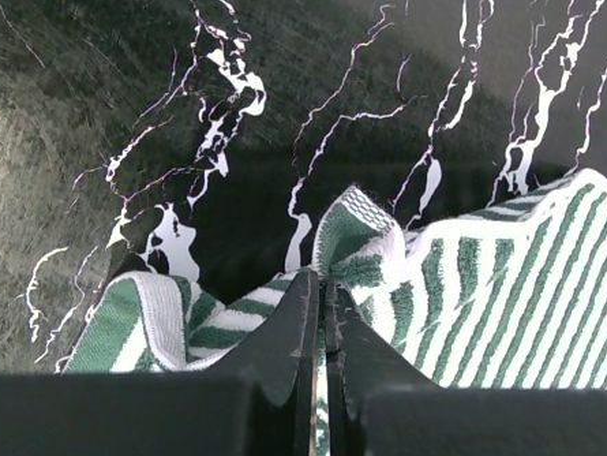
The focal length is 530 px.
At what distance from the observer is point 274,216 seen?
23.8 cm

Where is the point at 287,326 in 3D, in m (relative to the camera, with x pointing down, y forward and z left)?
(0.019, 0.105, 0.003)

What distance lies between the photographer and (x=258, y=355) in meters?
0.089

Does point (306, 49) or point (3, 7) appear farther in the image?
point (306, 49)

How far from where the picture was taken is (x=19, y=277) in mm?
207

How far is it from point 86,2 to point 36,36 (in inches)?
0.84

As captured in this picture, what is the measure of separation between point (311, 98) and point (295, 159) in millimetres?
27

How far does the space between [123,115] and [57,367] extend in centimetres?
10.6

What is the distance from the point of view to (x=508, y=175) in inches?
11.04

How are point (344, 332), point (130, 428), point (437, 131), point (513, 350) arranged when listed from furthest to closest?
point (513, 350) > point (437, 131) > point (344, 332) > point (130, 428)

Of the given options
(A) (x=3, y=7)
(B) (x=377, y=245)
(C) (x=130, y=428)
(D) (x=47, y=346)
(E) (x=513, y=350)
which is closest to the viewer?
(C) (x=130, y=428)

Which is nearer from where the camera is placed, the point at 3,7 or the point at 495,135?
the point at 3,7

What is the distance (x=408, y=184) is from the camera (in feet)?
0.851

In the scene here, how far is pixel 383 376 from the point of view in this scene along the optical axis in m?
0.081

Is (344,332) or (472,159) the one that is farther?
(472,159)

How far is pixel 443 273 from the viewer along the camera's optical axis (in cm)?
17.6

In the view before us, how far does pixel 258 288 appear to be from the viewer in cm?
24.0

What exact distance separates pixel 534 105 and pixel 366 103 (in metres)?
0.100

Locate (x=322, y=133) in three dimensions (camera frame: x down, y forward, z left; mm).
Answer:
(-42, 237, -9)

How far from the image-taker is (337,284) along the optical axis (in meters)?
0.145

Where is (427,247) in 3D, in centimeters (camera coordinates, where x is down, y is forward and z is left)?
(0.6, 17.2, -4.0)

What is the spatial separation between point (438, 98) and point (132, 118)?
141 mm

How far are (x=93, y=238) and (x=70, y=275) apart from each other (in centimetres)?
1.7
